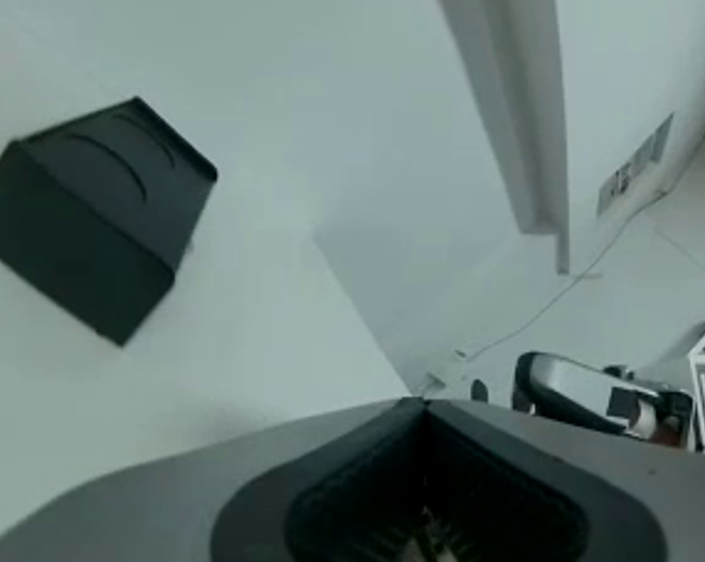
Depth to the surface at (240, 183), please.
It's about 70 cm away.
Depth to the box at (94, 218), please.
It's about 21 cm away.
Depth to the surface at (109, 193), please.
It's about 24 cm away.
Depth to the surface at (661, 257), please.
It's about 175 cm away.
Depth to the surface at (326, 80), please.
It's about 61 cm away.
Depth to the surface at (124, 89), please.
It's about 47 cm away.
